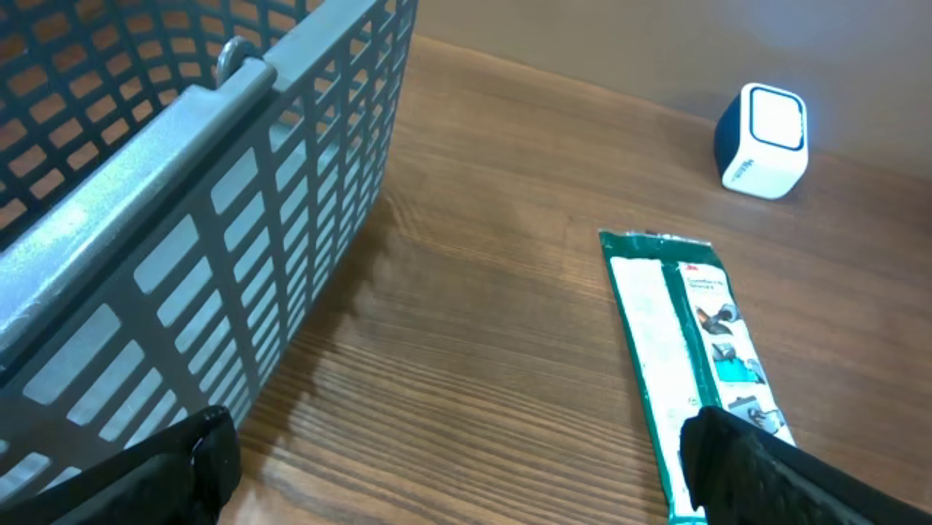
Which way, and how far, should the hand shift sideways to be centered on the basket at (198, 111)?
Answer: left 7.8 centimeters
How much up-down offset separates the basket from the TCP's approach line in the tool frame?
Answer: up 5.2 centimeters
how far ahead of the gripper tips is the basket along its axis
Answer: approximately 7.2 centimeters
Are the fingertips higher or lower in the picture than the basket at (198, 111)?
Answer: lower
